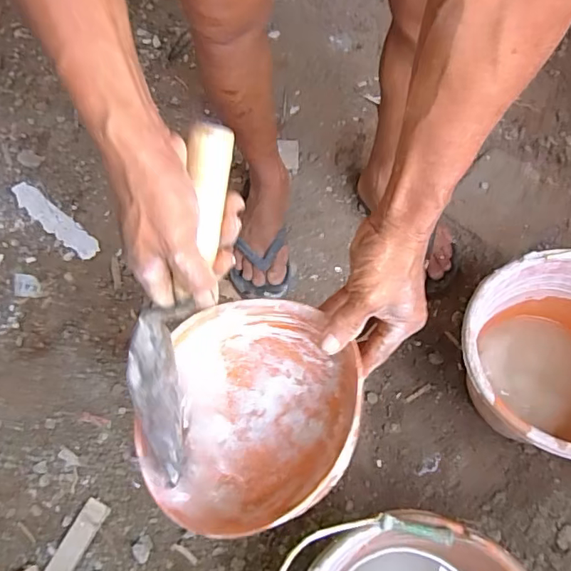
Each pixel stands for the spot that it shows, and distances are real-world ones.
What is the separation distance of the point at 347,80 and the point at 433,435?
0.77m

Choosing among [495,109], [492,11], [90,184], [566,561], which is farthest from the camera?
[90,184]

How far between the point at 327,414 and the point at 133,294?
55.6 centimetres

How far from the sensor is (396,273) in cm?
40.0

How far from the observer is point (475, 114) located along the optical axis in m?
0.34

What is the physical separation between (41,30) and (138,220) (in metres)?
0.12

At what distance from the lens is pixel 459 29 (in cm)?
31.0

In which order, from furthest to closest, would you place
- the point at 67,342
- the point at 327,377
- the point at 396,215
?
the point at 67,342 → the point at 327,377 → the point at 396,215

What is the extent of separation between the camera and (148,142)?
1.075 ft

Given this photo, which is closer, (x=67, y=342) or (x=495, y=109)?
(x=495, y=109)

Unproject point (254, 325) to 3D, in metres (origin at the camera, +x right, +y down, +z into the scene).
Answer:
(-0.031, 0.040, 0.500)

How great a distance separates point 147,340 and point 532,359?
62.6cm

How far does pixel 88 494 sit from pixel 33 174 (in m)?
0.64

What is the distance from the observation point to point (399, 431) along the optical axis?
783mm

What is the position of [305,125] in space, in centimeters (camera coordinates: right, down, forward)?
(4.1, -33.6, 104.8)

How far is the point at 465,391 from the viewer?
796 millimetres

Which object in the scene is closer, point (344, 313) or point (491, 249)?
point (344, 313)

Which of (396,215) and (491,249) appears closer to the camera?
(396,215)

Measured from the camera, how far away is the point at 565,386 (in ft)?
2.53

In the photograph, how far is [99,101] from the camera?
31.4cm

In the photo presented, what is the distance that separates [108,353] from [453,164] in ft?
2.25

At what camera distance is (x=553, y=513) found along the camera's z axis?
0.72 metres

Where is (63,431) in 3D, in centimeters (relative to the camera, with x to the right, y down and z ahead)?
(-35.4, 23.3, 79.6)
